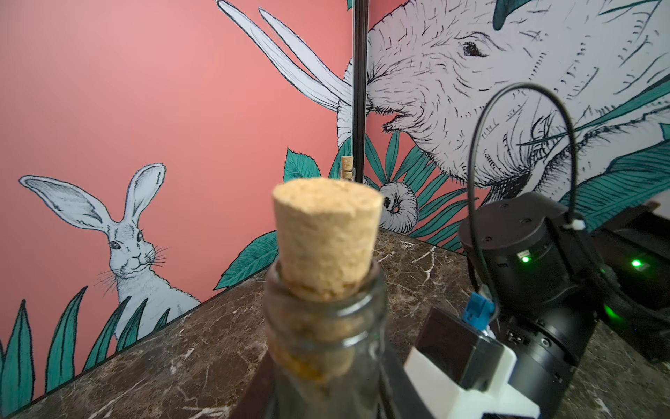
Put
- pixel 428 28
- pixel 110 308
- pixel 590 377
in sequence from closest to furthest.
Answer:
pixel 590 377 < pixel 110 308 < pixel 428 28

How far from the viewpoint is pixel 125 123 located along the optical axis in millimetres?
379

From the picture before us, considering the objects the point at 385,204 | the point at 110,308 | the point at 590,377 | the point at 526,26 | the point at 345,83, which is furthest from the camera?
the point at 385,204

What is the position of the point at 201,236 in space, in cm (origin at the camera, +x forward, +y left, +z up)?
(50.2, 27.3, -6.8)

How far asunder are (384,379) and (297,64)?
67.5 cm

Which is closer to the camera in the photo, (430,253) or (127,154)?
(127,154)

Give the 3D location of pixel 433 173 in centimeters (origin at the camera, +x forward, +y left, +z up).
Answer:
(70.4, -31.2, 8.4)

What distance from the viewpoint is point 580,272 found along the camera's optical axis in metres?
0.16

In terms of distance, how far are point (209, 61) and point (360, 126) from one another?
49.1 centimetres

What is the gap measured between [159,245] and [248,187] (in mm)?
208

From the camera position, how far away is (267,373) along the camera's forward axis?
0.07 meters

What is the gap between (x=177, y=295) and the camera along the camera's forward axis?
0.49 meters

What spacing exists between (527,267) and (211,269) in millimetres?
556

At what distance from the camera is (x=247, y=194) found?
1.861 ft

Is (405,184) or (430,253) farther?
(405,184)

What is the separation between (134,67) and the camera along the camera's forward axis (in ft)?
1.23

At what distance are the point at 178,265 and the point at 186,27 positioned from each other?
0.42 m

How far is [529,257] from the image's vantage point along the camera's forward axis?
0.16 metres

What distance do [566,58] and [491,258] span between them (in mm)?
563

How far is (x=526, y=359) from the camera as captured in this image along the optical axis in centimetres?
16.3

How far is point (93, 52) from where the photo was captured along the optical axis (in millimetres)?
338

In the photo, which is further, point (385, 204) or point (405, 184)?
point (385, 204)

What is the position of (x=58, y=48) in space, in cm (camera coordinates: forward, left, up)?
(31.3, 36.3, 19.4)
